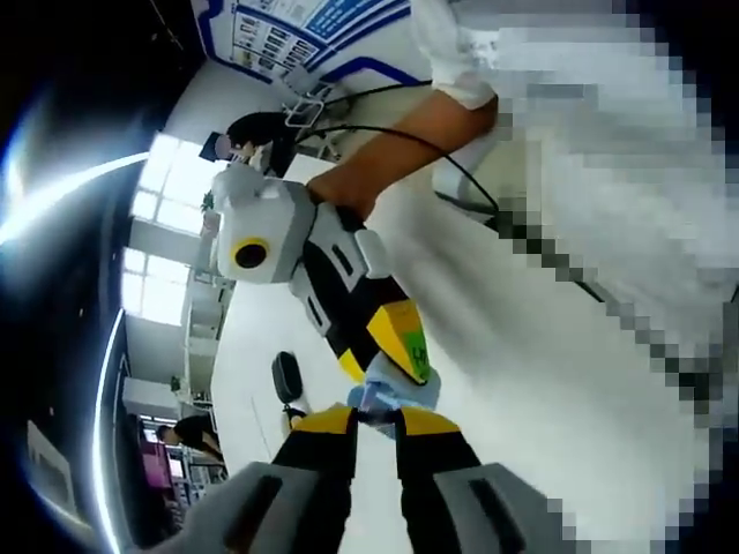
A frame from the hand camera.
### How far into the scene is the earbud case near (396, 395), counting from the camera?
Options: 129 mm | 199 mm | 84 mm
129 mm

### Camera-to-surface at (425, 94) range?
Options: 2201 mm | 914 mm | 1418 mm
1418 mm

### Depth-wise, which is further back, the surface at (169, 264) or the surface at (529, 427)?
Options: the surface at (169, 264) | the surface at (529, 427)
the surface at (169, 264)

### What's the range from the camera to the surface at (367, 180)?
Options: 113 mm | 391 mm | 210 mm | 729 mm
210 mm

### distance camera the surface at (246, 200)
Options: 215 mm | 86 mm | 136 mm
136 mm

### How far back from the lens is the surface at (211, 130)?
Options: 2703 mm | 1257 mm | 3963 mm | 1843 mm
2703 mm

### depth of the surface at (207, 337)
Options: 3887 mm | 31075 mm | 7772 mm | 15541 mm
3887 mm

